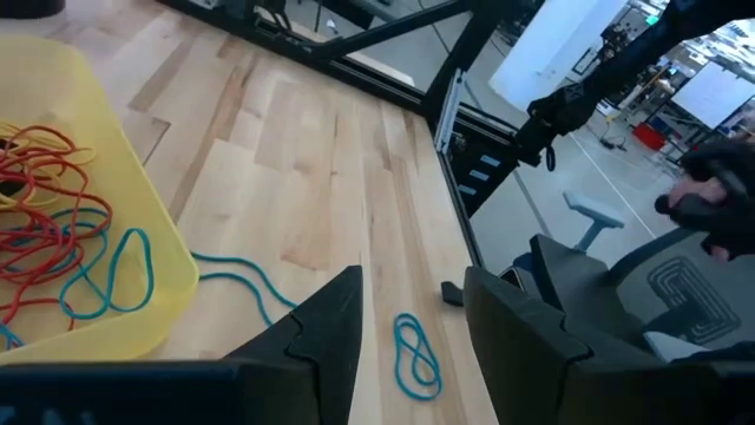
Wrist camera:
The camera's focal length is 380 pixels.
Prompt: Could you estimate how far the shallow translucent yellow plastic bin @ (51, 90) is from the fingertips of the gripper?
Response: About 37.9 cm

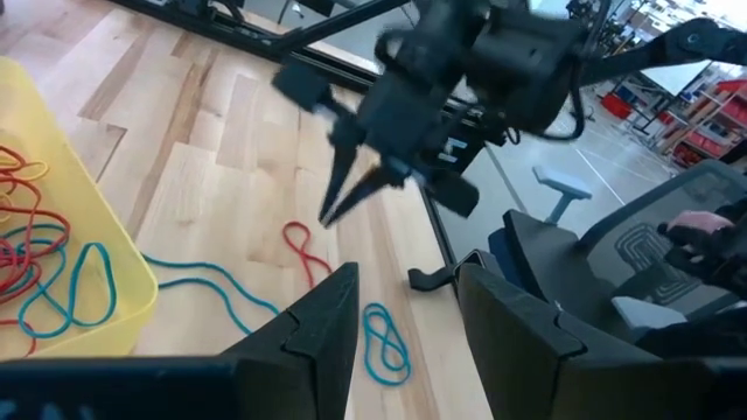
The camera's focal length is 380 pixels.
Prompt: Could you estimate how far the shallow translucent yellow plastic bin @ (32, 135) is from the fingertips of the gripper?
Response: About 35.1 cm

